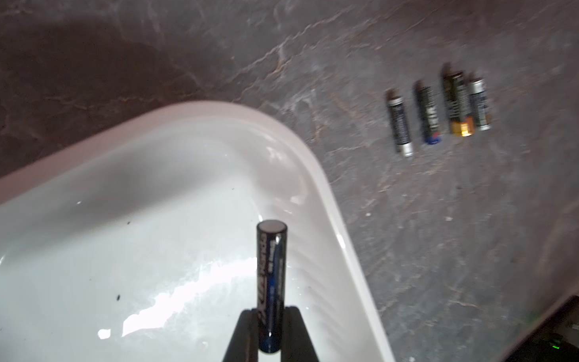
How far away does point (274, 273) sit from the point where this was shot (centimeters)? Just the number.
8.2
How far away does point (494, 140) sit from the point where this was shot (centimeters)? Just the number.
27.0
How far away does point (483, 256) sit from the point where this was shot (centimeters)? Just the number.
29.0
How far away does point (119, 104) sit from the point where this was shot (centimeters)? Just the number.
12.4
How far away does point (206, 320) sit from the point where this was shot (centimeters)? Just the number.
16.0
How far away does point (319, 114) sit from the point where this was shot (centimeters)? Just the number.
17.7
